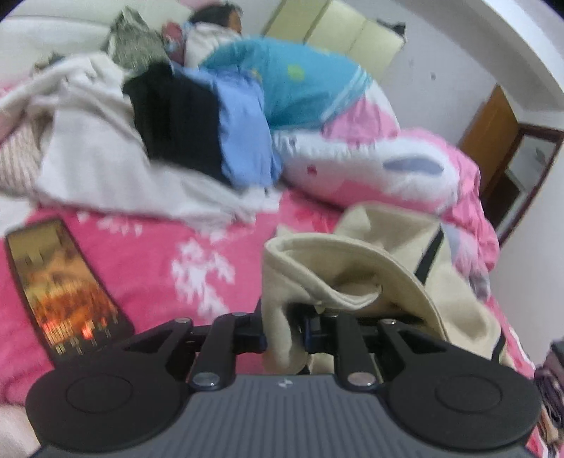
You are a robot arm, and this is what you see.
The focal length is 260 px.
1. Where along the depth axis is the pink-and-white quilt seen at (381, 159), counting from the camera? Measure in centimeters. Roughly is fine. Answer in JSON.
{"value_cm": 51}
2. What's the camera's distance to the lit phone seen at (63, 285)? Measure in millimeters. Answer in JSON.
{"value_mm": 157}
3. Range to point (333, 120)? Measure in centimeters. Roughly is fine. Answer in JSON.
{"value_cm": 70}
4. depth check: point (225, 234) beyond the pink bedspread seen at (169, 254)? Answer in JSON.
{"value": true}
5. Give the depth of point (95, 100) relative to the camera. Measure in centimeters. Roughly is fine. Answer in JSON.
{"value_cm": 22}
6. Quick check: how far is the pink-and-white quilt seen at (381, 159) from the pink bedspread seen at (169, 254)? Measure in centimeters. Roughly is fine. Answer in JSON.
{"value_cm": 45}
